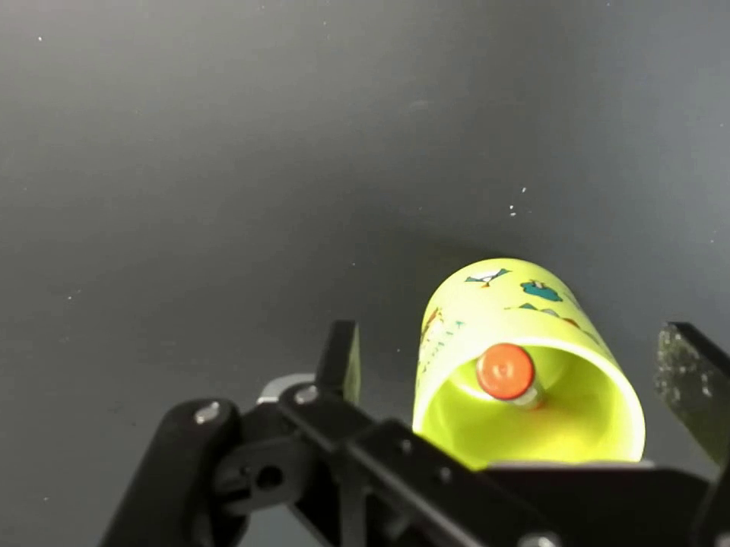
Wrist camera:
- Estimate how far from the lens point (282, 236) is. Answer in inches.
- Maybe 12 in.
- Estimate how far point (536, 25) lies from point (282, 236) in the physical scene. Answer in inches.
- Looks like 6 in.
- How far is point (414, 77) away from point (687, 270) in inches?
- 7 in
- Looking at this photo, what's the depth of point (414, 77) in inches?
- That's 10 in.
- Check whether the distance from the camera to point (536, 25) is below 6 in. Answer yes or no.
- No.
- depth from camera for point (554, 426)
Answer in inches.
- Approximately 10 in.
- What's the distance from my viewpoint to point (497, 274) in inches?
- The camera is 10 in from point (497, 274).
